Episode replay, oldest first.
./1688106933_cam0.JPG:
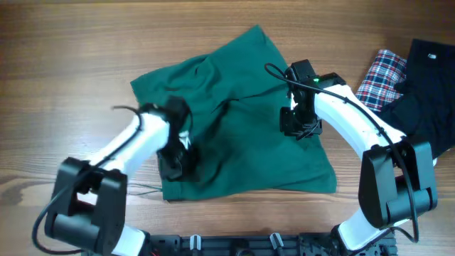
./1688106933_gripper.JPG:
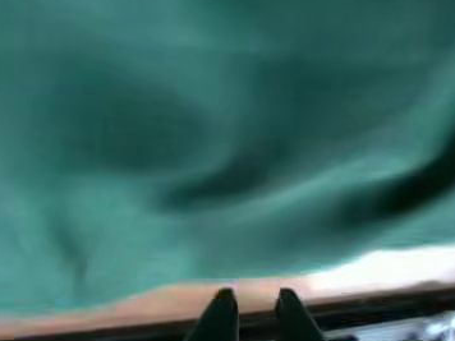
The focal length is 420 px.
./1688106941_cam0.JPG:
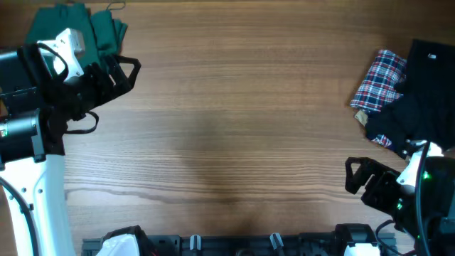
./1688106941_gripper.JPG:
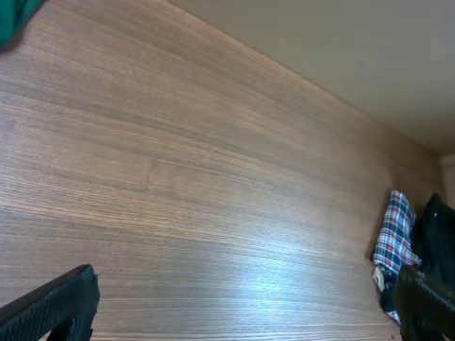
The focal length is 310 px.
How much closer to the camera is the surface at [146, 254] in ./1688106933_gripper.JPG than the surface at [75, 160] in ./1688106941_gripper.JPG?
0.216 m
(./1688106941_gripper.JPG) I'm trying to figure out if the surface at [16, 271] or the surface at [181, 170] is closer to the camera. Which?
The surface at [16, 271]
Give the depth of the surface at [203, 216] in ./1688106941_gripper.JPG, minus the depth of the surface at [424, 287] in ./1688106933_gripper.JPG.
0.186 m
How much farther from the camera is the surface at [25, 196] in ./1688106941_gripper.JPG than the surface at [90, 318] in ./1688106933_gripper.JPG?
0.145 m
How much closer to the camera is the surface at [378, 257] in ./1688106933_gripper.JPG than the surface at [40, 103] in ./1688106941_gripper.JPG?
0.164 m
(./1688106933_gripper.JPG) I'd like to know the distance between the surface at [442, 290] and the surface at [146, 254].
0.224 m
